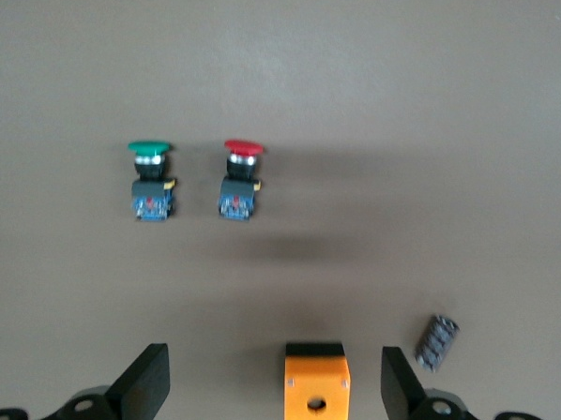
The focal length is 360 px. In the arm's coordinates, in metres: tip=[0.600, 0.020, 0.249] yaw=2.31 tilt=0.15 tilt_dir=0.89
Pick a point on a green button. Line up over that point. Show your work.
Green button: pixel (150, 176)
Going straight down, the gripper lands at: (285, 219)
Error right in the image ≈ -0.132 m
Error up in the image ≈ 0.054 m
Image right, in the arm's axes = (cos(yaw), sin(yaw)) = (cos(2.31), sin(2.31)) = (-0.674, 0.739)
Image up, in the arm's axes = (-sin(yaw), cos(yaw)) = (-0.739, -0.674)
Move = error right * image right + error up * image up = -0.132 * (-0.674, 0.739) + 0.054 * (-0.739, -0.674) = (0.049, -0.134) m
Target = tip + move = (0.600, 0.020) + (0.049, -0.134) = (0.649, -0.114) m
Distance to move = sqrt(0.049^2 + (-0.134)^2) = 0.143 m
Already lined up (within 0.02 m)? 0.143 >= 0.02, so no
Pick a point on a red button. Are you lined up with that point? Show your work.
Red button: pixel (240, 178)
Going straight down, the gripper lands at: (285, 219)
Error right in the image ≈ -0.043 m
Error up in the image ≈ 0.050 m
Image right, in the arm's axes = (cos(yaw), sin(yaw)) = (cos(2.31), sin(2.31)) = (-0.674, 0.739)
Image up, in the arm's axes = (-sin(yaw), cos(yaw)) = (-0.739, -0.674)
Move = error right * image right + error up * image up = -0.043 * (-0.674, 0.739) + 0.050 * (-0.739, -0.674) = (-0.008, -0.065) m
Target = tip + move = (0.600, 0.020) + (-0.008, -0.065) = (0.592, -0.045) m
Distance to move = sqrt((-0.008)^2 + (-0.065)^2) = 0.065 m
Lined up (within 0.02 m)? 0.065 >= 0.02, so no
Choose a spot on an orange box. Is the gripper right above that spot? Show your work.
Orange box: pixel (317, 394)
Going straight down, the gripper lands at: (285, 219)
Error right in the image ≈ 0.033 m
Error up in the image ≈ -0.185 m
Image right, in the arm's axes = (cos(yaw), sin(yaw)) = (cos(2.31), sin(2.31)) = (-0.674, 0.739)
Image up, in the arm's axes = (-sin(yaw), cos(yaw)) = (-0.739, -0.674)
Move = error right * image right + error up * image up = 0.033 * (-0.674, 0.739) + (-0.185) * (-0.739, -0.674) = (0.114, 0.149) m
Target = tip + move = (0.600, 0.020) + (0.114, 0.149) = (0.714, 0.169) m
Distance to move = sqrt(0.114^2 + 0.149^2) = 0.188 m
Lined up (within 0.02 m)? 0.188 >= 0.02, so no
